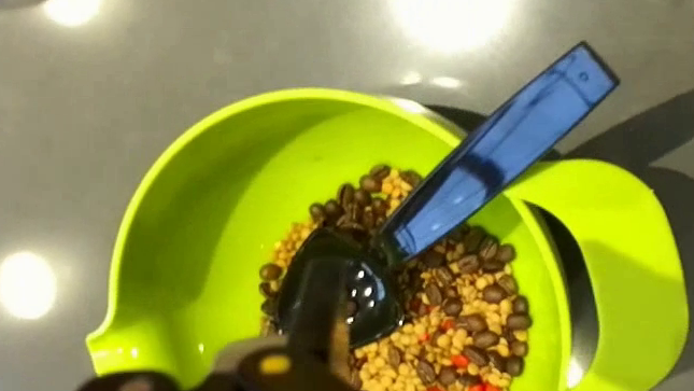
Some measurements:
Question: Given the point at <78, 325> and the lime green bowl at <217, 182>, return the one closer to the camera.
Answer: The lime green bowl at <217, 182> is nearer the lens.

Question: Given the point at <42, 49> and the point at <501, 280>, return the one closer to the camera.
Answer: The point at <501, 280> is nearer the lens.

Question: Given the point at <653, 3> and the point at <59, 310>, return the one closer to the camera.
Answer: The point at <653, 3> is nearer the lens.

